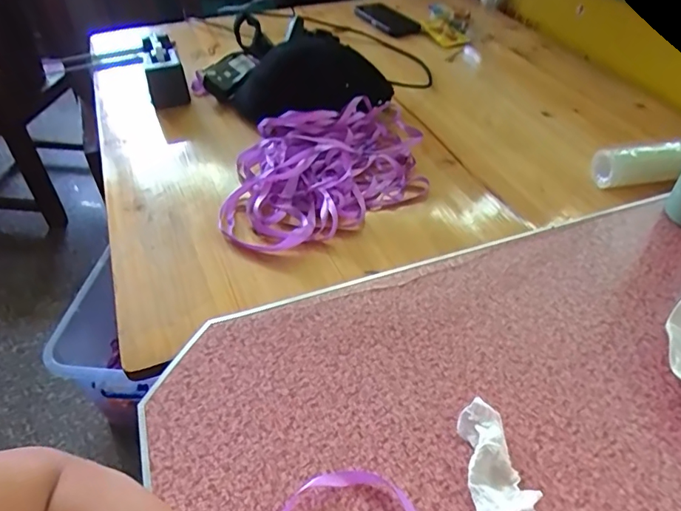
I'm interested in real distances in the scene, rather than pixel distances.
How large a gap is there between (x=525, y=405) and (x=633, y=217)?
282mm

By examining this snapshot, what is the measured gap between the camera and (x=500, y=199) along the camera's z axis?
2.131 feet

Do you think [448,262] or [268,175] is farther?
[268,175]

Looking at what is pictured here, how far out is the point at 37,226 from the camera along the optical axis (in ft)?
5.259

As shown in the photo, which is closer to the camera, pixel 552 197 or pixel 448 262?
pixel 448 262

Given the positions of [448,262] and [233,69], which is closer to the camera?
[448,262]

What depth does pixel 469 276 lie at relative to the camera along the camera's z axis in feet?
1.648

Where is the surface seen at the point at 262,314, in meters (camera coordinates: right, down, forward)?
(-0.072, 0.055, 0.470)

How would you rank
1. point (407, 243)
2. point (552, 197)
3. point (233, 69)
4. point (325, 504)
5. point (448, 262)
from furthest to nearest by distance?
1. point (233, 69)
2. point (552, 197)
3. point (407, 243)
4. point (448, 262)
5. point (325, 504)

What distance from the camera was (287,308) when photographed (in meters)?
0.475

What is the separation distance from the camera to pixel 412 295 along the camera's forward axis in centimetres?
48.5

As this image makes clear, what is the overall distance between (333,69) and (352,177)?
0.614 feet

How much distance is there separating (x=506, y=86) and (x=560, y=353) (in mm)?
541

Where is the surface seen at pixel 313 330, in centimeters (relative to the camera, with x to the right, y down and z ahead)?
(-2.4, 6.8, 45.8)

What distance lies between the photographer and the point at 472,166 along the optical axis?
0.680m

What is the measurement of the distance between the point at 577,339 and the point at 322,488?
0.257m

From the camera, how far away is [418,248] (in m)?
0.589

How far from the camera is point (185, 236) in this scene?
56.8 cm

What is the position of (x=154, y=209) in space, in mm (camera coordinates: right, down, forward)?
(-225, -55, 611)

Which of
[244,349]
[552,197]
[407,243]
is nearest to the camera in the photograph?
[244,349]

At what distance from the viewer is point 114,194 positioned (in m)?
0.637

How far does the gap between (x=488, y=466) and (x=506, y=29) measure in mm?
917

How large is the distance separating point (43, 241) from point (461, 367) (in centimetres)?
147.5
